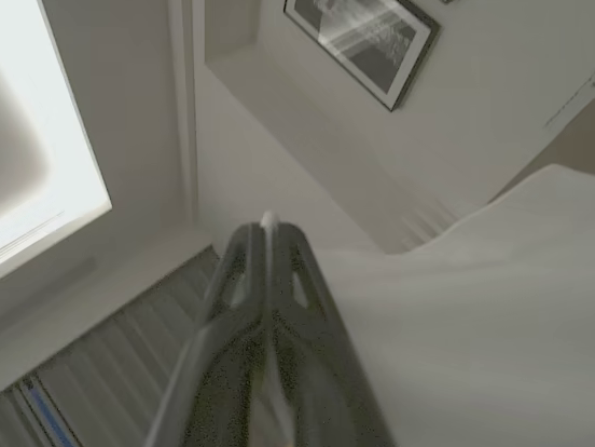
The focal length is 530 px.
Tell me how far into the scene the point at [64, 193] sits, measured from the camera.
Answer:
The camera is 2971 millimeters from the point at [64, 193].
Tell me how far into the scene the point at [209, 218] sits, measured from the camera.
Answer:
The camera is 3568 millimeters from the point at [209, 218].
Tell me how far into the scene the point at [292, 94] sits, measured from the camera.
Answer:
The camera is 2303 millimeters from the point at [292, 94].
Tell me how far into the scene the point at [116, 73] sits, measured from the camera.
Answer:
The camera is 2351 millimeters from the point at [116, 73].
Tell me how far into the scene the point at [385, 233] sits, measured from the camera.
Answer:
The camera is 2042 millimeters from the point at [385, 233].
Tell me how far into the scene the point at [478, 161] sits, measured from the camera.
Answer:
The camera is 1802 millimeters from the point at [478, 161].
